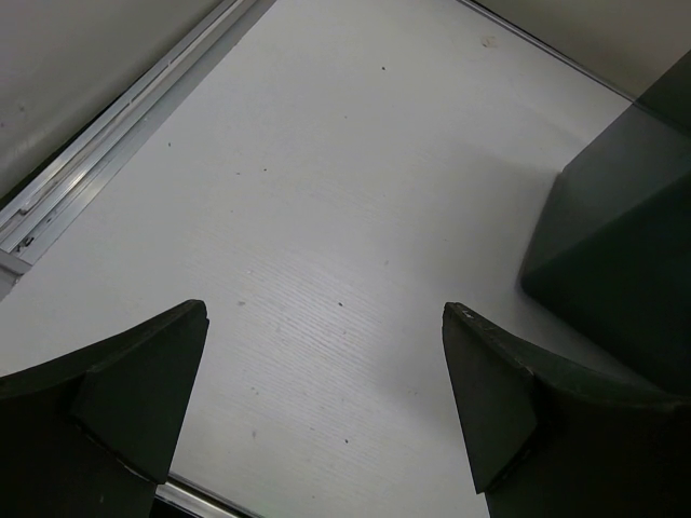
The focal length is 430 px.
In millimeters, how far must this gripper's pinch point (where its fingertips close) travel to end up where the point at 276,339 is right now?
215

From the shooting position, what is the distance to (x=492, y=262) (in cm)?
44.5

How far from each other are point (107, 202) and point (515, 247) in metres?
0.407

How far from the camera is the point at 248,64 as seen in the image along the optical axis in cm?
46.7

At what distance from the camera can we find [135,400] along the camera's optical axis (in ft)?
0.324

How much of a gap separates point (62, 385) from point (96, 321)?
0.938ft

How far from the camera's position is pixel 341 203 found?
16.72 inches

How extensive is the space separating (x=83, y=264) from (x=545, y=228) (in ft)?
1.459

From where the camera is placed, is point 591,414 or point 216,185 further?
point 216,185

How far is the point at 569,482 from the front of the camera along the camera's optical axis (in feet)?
0.228

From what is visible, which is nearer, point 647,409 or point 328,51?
point 647,409

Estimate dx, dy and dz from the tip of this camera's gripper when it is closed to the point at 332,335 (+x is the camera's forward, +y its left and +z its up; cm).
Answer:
(21.9, -0.1, -4.6)

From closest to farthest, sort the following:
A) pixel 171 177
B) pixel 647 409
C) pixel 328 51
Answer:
1. pixel 647 409
2. pixel 171 177
3. pixel 328 51

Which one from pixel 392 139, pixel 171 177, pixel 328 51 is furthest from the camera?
pixel 328 51

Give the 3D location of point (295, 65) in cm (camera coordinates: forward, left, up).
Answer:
(48.4, 4.8, 22.7)

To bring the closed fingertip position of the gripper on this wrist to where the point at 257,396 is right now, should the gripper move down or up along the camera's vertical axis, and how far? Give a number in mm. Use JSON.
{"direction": "down", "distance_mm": 88}

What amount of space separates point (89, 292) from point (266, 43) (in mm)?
338

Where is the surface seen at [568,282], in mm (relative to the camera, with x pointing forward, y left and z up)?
(389, -214, -18)

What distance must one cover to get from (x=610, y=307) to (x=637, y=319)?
23mm

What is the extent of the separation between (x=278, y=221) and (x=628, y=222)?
0.938 ft

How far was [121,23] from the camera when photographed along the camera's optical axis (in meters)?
0.400

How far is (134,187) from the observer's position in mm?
375

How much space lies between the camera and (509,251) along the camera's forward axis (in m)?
0.456

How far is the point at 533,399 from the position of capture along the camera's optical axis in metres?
0.080

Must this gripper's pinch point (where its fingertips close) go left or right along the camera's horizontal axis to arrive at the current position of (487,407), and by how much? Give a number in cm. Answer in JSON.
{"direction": "right", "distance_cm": 4.2}

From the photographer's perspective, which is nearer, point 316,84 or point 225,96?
point 225,96

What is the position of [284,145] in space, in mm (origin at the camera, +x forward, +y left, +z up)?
(435, 54, 121)
